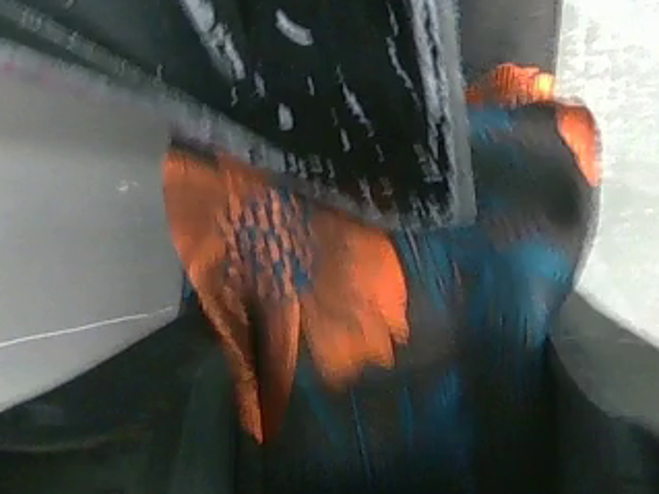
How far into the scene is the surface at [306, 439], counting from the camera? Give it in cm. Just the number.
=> 10.4
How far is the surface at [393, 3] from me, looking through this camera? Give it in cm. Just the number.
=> 8.0
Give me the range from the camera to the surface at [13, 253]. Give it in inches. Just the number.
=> 6.3
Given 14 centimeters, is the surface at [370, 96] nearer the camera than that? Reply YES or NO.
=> YES
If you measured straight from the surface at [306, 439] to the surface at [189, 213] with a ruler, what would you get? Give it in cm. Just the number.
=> 3.2
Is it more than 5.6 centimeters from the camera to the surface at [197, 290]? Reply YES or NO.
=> YES
